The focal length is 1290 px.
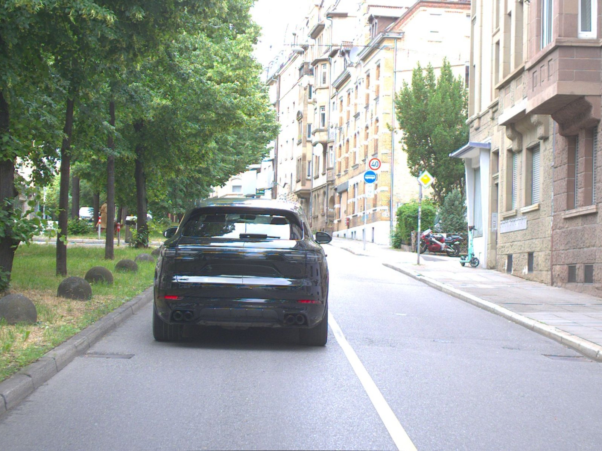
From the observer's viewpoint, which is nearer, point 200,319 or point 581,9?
point 200,319

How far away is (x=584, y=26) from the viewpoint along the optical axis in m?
25.0

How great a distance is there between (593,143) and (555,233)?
12.5ft

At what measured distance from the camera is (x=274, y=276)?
13.3 m

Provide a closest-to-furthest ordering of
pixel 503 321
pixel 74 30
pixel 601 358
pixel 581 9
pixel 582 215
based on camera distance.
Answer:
1. pixel 601 358
2. pixel 74 30
3. pixel 503 321
4. pixel 581 9
5. pixel 582 215

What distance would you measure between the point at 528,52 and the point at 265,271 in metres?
19.4

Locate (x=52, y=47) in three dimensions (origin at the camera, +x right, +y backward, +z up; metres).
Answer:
(-3.31, -17.13, 2.36)

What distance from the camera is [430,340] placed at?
1659cm

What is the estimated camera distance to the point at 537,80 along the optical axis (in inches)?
1185

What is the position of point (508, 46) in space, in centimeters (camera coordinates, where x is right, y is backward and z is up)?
(594, -3700, 509)

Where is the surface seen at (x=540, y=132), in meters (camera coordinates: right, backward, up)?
(5.92, -32.02, 2.30)

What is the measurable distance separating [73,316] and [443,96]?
45.8 metres

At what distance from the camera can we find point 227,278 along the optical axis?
13.2m

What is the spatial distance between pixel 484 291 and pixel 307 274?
14262 millimetres

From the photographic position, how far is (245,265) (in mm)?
13365

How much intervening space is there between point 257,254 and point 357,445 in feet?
16.7

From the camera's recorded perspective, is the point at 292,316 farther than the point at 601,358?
No

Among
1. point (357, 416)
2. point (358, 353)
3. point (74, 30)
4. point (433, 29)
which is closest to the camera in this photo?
point (357, 416)

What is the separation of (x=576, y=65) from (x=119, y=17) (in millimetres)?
11721

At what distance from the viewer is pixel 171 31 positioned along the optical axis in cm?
1781

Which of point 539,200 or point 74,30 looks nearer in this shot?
point 74,30

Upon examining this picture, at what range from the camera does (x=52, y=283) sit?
20525mm

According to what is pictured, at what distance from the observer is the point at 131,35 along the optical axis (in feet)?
55.7
